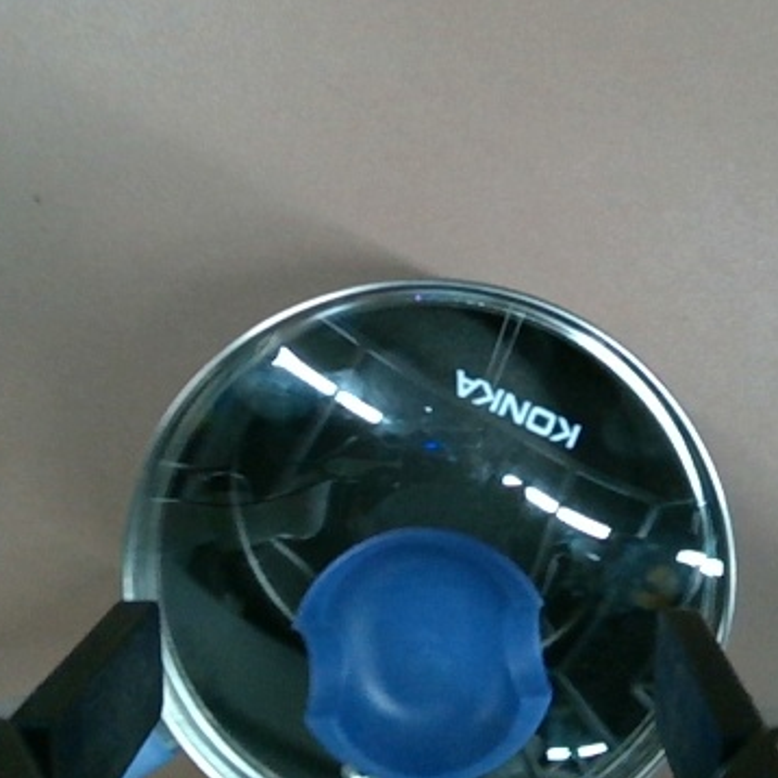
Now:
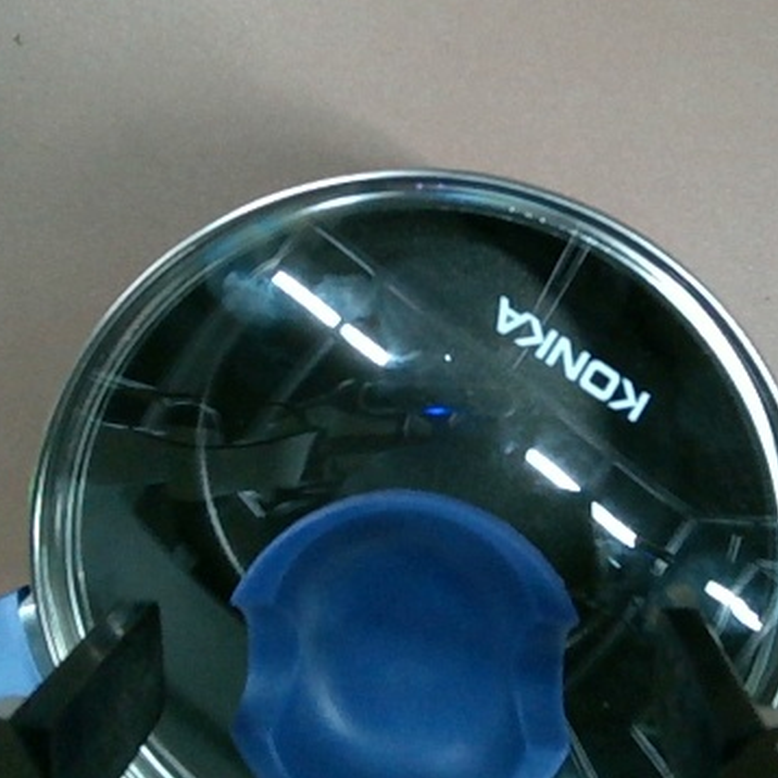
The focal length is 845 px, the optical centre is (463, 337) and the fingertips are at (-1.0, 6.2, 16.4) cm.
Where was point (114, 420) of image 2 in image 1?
[168, 497]
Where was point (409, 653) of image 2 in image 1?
[429, 646]
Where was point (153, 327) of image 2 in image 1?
[201, 428]
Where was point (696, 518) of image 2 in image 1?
[659, 504]
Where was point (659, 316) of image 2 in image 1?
[583, 365]
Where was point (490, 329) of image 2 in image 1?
[453, 392]
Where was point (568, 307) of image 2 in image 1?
[512, 368]
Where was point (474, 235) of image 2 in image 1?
[436, 325]
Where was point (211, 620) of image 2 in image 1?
[265, 652]
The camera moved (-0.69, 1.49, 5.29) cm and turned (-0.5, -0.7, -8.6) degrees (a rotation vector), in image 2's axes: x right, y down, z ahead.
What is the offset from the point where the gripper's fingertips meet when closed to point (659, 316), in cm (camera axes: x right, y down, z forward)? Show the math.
Match in image 1: (583, 365)
Lens distortion: small
With the camera's turn undone = (583, 365) rotated by (0.5, 0.7, 8.6) degrees = (588, 376)
Shift in x = 588 - 659 = -71 px
Pixels from centre = 588 - 463 = 125 px
Depth = (focal length · move right - pixels from centre · move ahead) / shift = (845 · (-0.69) - 125 · 5.29) / (-71) = (-583.05 - 661.25) / (-71) = -1244.3 / (-71) = 17.5 cm
Right of the camera = (x - centre x) · depth / focal length = (659 - 463) · 17.5 / 845 = 4.1 cm
Down from the camera = (y - centre y) · depth / focal length = (316 - 337) · 17.5 / 845 = -0.4 cm
From the fingertips = (right, down, depth) - fingertips = (4.1, -0.4, 17.5) - (-1.0, 6.2, 16.4) = (5.1, -6.6, 1.1) cm
Is that point where the fingertips would close? no
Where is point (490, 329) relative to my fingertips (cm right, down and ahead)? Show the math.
Match in image 1: (453, 392)
Lens distortion: small
With the camera's turn undone = (453, 392) rotated by (0.5, 0.7, 8.6) degrees = (456, 383)
Shift in y = 383 - 329 = 54 px
Pixels from centre = 383 - 337 = 46 px
Depth = (focal length · move down - pixels from centre · move ahead) / shift = (845 · 1.49 - 46 · 5.29) / 54 = (1259.05 - 243.34) / 54 = 1015.71 / 54 = 18.8 cm
Right of the camera = (x - centre x) · depth / focal length = (490 - 463) · 18.8 / 845 = 0.6 cm
Down from the camera = (y - centre y) · depth / focal length = (329 - 337) · 18.8 / 845 = -0.2 cm
From the fingertips = (right, down, depth) - fingertips = (0.6, -0.2, 18.8) - (-1.0, 6.2, 16.4) = (1.6, -6.4, 2.4) cm
Is that point where the fingertips would close? no
